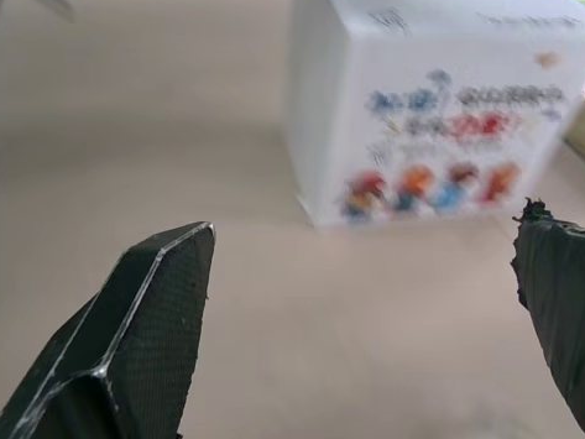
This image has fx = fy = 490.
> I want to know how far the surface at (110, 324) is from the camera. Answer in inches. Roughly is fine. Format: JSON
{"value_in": 3}
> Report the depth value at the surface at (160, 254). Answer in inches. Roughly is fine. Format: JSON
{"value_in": 3}
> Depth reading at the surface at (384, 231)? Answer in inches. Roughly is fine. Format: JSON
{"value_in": 14}
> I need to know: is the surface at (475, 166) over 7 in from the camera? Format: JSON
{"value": true}
